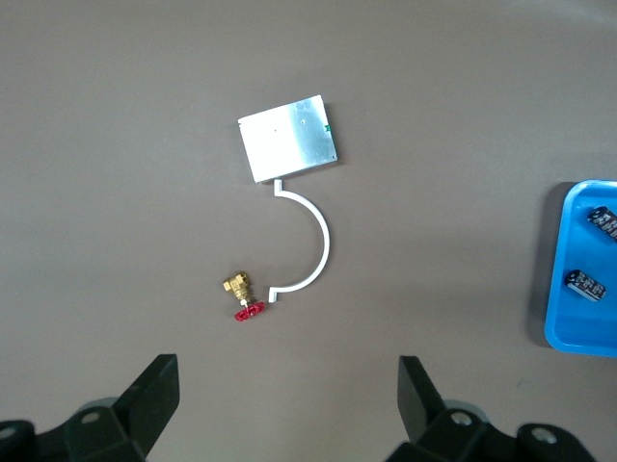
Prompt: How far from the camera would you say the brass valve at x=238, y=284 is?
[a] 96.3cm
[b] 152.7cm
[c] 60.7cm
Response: c

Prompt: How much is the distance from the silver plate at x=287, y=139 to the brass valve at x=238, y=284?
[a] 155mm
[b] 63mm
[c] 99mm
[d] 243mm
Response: d

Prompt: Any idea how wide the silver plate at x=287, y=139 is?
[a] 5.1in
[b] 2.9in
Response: a

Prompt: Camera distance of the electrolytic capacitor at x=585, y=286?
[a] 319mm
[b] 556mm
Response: b

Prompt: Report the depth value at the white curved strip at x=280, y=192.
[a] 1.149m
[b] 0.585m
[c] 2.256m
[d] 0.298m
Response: b

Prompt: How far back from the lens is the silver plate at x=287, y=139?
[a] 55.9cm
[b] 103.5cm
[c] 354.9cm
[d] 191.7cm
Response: a

